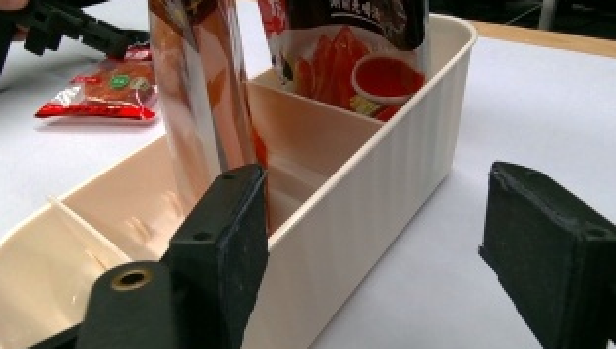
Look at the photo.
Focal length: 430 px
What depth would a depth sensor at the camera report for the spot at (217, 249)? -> 69 mm
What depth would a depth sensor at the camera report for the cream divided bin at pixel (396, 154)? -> 179 mm
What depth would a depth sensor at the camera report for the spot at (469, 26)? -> 215 mm
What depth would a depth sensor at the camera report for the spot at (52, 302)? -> 221 mm
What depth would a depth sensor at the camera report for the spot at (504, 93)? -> 323 mm
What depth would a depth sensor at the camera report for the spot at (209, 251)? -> 69 mm
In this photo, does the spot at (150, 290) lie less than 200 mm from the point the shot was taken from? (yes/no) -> yes
